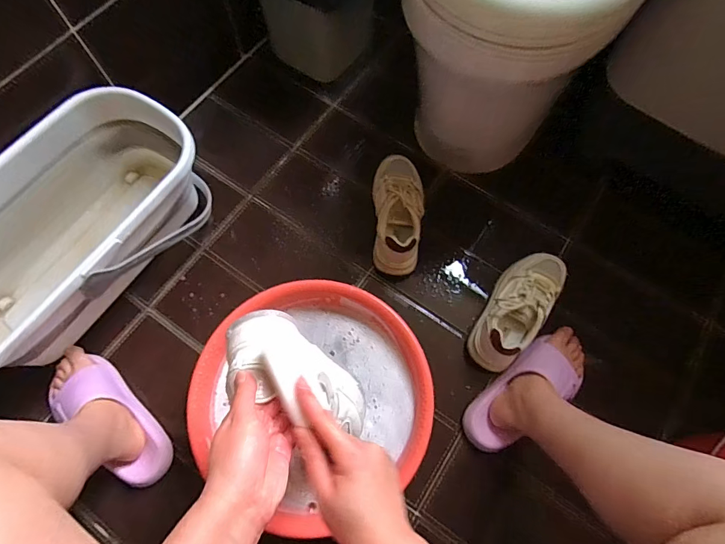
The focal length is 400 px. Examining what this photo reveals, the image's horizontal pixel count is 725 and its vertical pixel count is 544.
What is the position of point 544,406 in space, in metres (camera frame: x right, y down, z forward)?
(0.276, 0.204, 0.612)

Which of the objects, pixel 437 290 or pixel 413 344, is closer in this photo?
pixel 413 344

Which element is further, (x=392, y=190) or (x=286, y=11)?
(x=286, y=11)

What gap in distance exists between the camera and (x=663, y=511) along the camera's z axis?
381mm

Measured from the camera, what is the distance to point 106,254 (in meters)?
0.610

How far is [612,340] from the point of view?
2.700ft

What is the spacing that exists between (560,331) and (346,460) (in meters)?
0.576

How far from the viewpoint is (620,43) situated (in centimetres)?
76.7

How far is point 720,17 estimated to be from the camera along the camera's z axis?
2.153 ft

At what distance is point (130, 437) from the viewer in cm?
63.5

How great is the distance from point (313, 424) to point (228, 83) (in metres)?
0.875

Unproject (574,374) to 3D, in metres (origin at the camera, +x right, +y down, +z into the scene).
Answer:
(0.369, 0.179, 0.704)

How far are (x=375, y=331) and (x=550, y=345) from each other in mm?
316

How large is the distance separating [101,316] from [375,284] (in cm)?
51.7

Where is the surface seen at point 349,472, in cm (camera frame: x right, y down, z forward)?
(-1.1, 17.0, 34.4)

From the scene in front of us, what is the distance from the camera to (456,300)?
81.4cm

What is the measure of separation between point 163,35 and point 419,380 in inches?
31.78

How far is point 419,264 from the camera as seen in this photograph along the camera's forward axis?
83.6cm

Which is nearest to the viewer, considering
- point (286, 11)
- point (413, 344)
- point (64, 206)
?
point (413, 344)

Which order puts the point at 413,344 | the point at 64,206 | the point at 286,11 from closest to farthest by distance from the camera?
the point at 413,344, the point at 64,206, the point at 286,11

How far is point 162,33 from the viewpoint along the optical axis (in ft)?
2.577

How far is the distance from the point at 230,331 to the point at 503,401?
0.485m

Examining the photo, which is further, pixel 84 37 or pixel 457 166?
pixel 457 166
